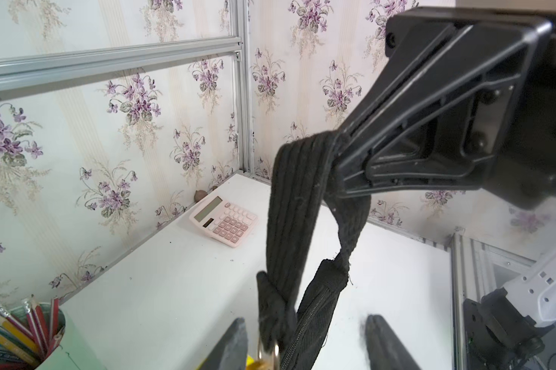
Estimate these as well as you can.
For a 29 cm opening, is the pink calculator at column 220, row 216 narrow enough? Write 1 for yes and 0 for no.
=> 1
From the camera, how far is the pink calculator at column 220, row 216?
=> 678 mm
